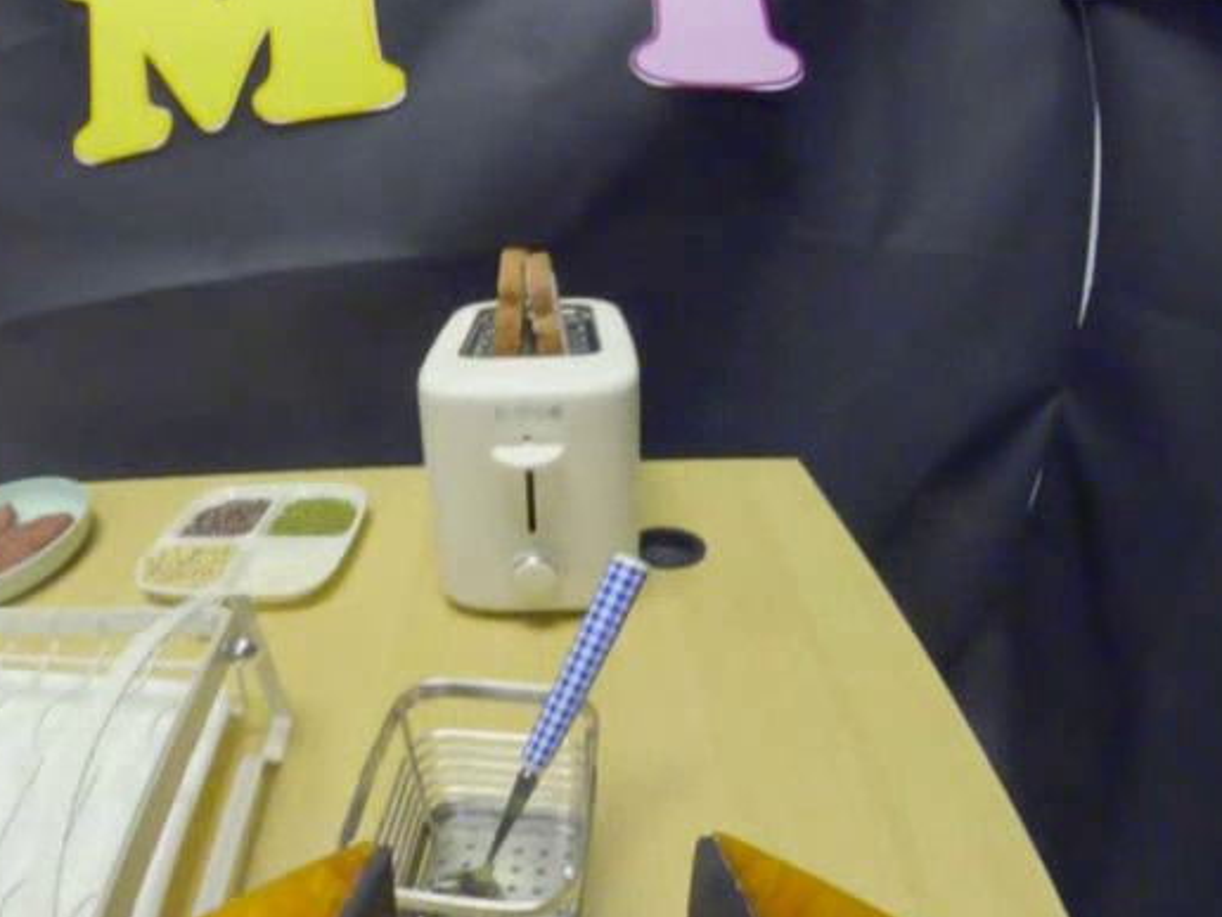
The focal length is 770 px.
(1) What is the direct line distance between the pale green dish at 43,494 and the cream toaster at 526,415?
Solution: 0.516 meters
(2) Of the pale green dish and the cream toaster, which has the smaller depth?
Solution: the cream toaster
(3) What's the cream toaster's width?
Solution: 0.113 meters
